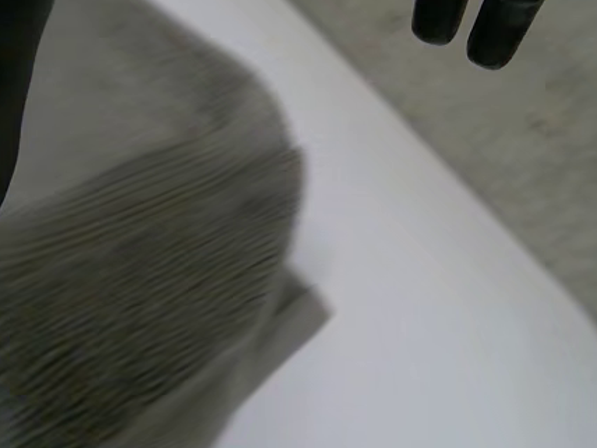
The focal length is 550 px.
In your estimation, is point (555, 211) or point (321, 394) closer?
point (321, 394)

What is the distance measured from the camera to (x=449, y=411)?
328mm

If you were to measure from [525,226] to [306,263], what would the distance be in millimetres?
433

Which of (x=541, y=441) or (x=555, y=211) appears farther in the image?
(x=555, y=211)

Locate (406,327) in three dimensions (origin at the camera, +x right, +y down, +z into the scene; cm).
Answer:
(6.8, 6.4, 35.4)

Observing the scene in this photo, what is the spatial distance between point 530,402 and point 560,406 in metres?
0.05

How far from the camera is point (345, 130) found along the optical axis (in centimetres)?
52.1

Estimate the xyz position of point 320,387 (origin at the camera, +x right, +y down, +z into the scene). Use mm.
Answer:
(10, 77, 265)

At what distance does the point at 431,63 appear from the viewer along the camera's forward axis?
2.119 ft

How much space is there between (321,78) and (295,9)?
0.16m

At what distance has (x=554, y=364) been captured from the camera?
492 mm

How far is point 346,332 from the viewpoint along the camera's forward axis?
30.6 cm

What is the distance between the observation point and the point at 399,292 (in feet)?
1.24

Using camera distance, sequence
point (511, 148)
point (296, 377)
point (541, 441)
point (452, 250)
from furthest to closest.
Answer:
point (511, 148)
point (452, 250)
point (541, 441)
point (296, 377)

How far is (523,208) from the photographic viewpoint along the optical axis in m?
0.66

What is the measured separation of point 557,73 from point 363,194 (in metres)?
0.31

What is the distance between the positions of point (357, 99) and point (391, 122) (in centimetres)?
5.3

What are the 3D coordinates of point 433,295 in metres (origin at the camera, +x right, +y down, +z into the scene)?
(0.098, 0.051, 0.409)

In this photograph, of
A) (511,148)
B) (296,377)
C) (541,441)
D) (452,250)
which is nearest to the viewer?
(296,377)

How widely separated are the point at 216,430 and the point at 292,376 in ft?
0.18

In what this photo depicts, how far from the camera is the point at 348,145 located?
0.50m

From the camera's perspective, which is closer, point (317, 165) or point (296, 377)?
point (296, 377)

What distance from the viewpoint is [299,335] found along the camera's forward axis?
0.914 ft
